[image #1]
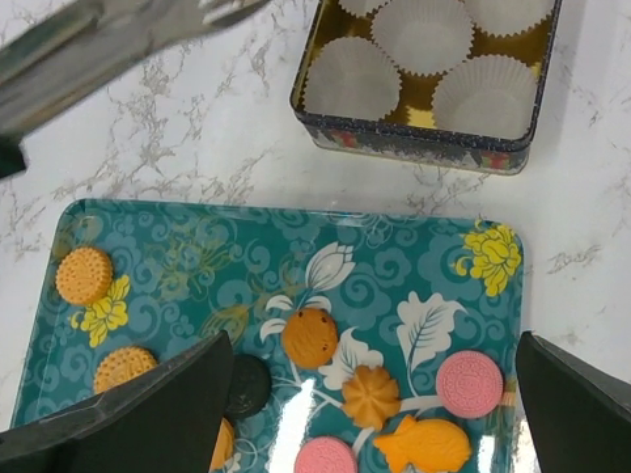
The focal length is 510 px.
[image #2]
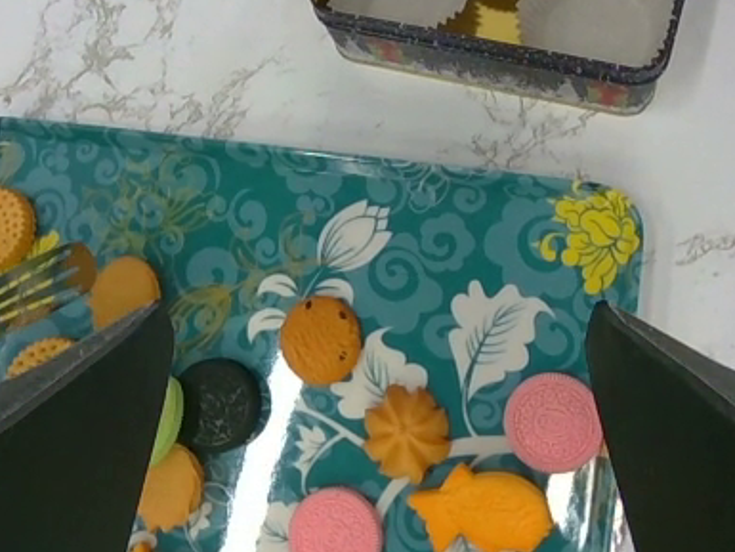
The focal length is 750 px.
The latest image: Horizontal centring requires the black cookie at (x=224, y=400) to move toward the right.
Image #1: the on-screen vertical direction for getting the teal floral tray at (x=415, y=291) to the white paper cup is up
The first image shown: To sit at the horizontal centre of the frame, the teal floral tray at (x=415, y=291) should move left.
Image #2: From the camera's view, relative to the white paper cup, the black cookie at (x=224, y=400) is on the left.
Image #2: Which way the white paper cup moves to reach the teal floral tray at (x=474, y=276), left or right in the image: left.
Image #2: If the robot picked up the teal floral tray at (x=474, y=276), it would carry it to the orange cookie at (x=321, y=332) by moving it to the left in the frame.
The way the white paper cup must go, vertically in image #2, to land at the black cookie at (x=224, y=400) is down.
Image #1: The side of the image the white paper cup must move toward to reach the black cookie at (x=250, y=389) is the left.
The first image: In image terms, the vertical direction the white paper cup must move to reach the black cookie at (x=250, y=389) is down.
